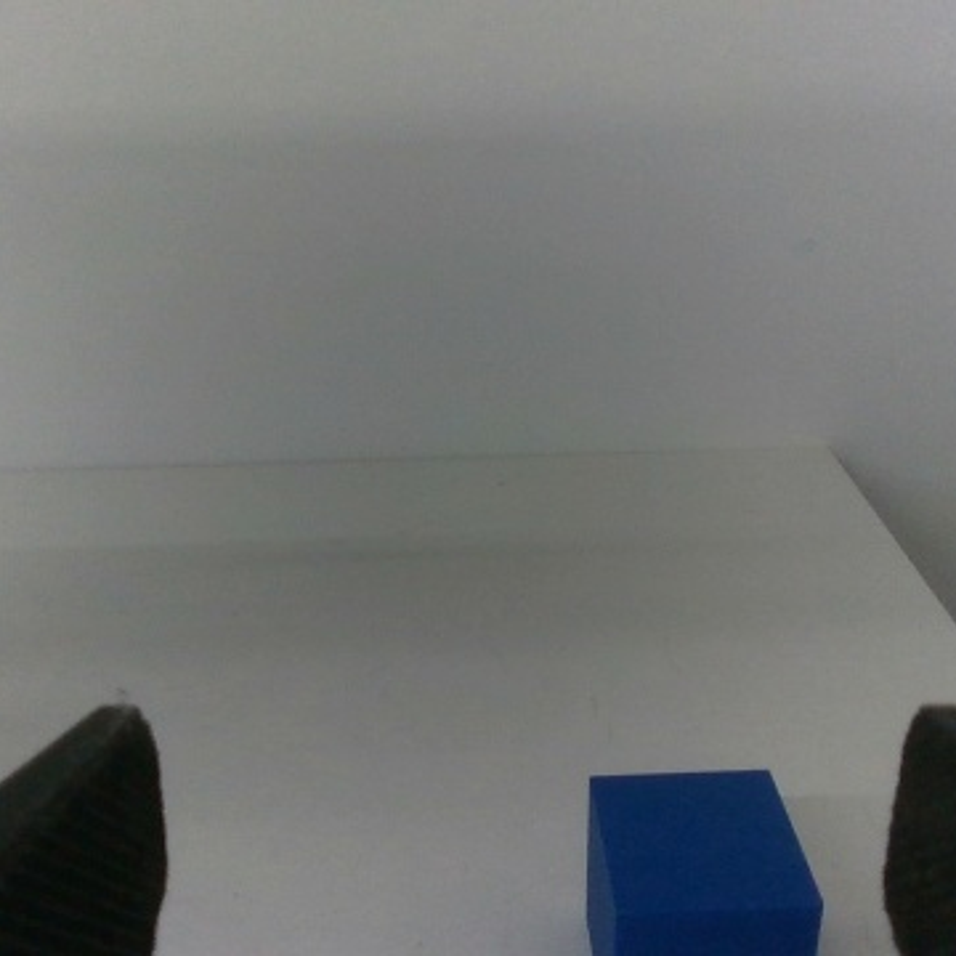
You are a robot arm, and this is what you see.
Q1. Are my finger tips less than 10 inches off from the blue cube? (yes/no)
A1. Yes.

